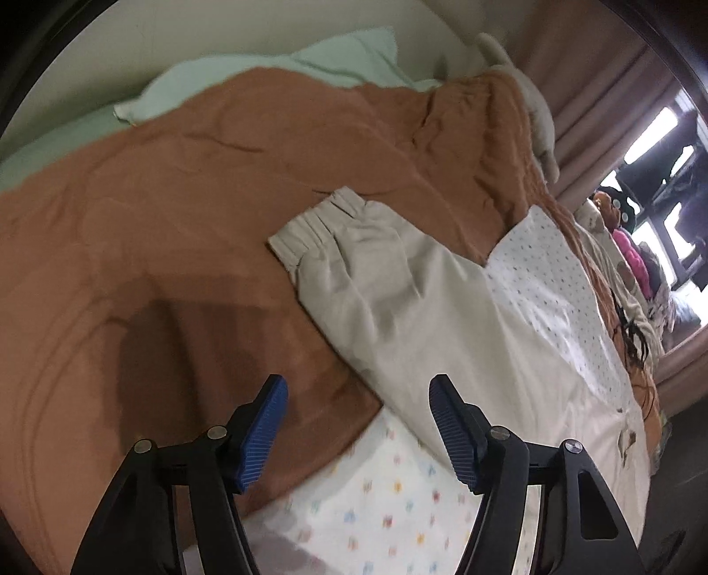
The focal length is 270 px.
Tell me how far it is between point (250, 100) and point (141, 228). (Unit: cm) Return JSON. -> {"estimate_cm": 19.1}
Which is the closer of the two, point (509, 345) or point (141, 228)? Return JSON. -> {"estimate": "point (141, 228)"}
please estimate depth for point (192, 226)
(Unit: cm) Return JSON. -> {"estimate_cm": 16.8}
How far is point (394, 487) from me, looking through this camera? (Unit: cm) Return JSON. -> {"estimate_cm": 13.9}
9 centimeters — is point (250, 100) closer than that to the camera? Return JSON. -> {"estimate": false}
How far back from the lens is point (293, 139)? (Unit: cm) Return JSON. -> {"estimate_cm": 23.8}
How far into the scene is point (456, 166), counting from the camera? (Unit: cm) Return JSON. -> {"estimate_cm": 44.0}
